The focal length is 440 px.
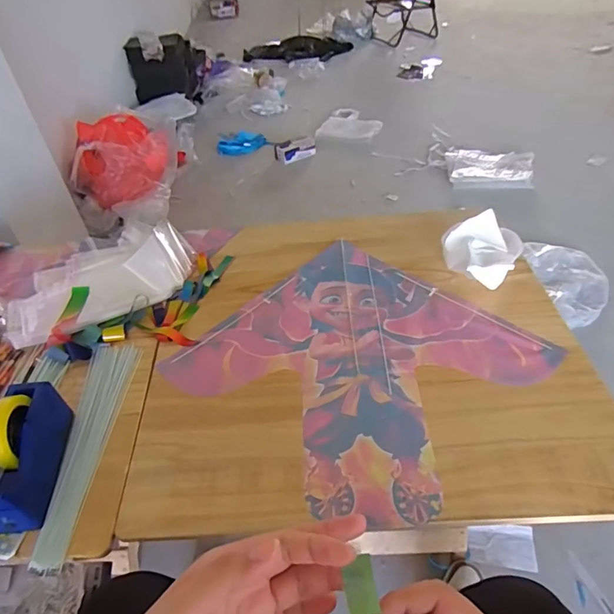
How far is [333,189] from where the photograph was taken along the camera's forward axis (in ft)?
7.035

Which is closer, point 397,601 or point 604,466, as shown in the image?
point 397,601

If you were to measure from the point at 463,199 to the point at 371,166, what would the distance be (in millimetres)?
484

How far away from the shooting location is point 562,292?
151.1 centimetres

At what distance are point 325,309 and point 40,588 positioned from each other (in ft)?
2.183

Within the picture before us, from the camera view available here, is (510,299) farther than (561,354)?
Yes

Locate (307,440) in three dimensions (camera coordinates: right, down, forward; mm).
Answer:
(0, 212, 674)

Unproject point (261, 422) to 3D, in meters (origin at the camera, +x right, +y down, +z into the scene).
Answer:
(-0.076, 0.191, 0.702)

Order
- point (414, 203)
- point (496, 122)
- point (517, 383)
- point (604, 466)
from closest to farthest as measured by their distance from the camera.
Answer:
point (604, 466)
point (517, 383)
point (414, 203)
point (496, 122)

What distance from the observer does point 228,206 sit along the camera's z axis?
1906 mm

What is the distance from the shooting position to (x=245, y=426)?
2.292ft

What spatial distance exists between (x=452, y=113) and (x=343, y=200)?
0.971 metres

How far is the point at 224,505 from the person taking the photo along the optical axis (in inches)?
23.95

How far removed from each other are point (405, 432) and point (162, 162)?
176.6 cm

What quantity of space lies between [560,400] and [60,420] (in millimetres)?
798

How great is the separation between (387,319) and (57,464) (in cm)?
61.8

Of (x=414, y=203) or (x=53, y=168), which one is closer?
(x=53, y=168)

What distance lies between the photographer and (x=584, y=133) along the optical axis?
229.1 centimetres

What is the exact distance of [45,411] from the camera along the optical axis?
635mm

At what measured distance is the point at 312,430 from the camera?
68.6cm

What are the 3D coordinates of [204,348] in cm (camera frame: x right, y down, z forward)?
(-19.6, 8.2, 82.4)

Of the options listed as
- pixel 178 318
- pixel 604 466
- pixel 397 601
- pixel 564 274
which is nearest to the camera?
pixel 397 601

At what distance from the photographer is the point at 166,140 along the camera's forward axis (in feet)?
6.718
